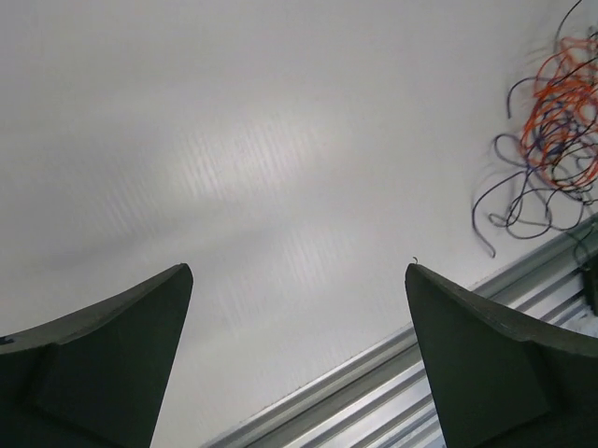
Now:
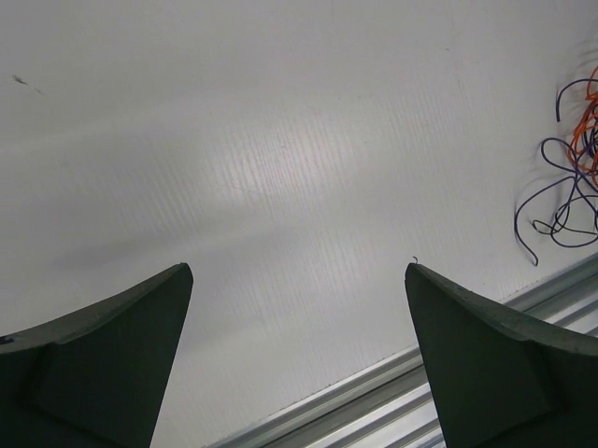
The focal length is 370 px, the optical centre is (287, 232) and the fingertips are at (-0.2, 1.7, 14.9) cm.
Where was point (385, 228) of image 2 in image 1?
[348, 226]
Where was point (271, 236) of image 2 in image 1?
[240, 238]
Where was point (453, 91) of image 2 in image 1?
[410, 90]
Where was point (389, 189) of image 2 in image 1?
[350, 188]
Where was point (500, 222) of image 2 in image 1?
[459, 217]
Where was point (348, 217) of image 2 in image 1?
[311, 218]
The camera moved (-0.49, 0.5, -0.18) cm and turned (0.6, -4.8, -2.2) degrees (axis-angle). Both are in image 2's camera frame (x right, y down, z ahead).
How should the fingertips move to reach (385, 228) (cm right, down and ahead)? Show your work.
In image 1: (348, 226)
Lens distortion: small
Corrected for the turn = (348, 226) rotated by (-0.6, 4.8, 2.2) degrees = (380, 233)
Parallax in x = 380 - 385 = -5 px, too small to triangulate
Depth ≈ 28.8 cm
Right of the camera = (x - centre x) · depth / focal length = (385 - 287) · 28.8 / 370 = 7.6 cm
Down from the camera = (y - centre y) · depth / focal length = (228 - 232) · 28.8 / 370 = -0.3 cm
From the fingertips = (right, down, depth) - fingertips = (7.6, -0.3, 28.8) - (-0.2, 1.7, 14.9) = (7.8, -2.0, 13.9) cm
Between the fingers? no
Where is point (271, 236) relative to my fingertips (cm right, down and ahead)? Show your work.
In image 1: (240, 238)
Lens distortion: small
Corrected for the turn = (240, 238) rotated by (-0.6, 4.8, 2.2) degrees = (271, 241)
Parallax in y = 241 - 236 = 5 px, too small to triangulate
Depth ≈ 26.4 cm
Right of the camera = (x - centre x) · depth / focal length = (271 - 287) · 26.4 / 370 = -1.1 cm
Down from the camera = (y - centre y) · depth / focal length = (236 - 232) · 26.4 / 370 = 0.3 cm
From the fingertips = (right, down, depth) - fingertips = (-1.1, 0.3, 26.4) - (-0.2, 1.7, 14.9) = (-0.9, -1.4, 11.5) cm
Between the fingers? no
